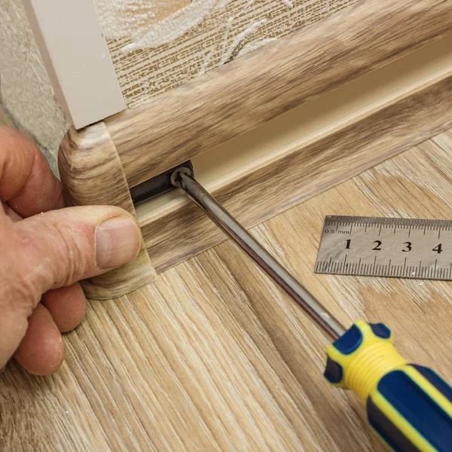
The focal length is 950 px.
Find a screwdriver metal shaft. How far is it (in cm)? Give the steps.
Position in the image: (255, 251)
Endpoints: (175, 171), (341, 335)
Apparent span = sqrt((341 - 175)^2 + (335 - 171)^2) = 233 px
Physical span ≈ 7.8 cm
Distance from the camera = focal length * physical span / apparent span = 950 * 7.8 / 233 = 31.8 cm
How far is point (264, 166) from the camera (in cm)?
35.7
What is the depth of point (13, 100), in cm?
34.8
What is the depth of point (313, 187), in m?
0.372
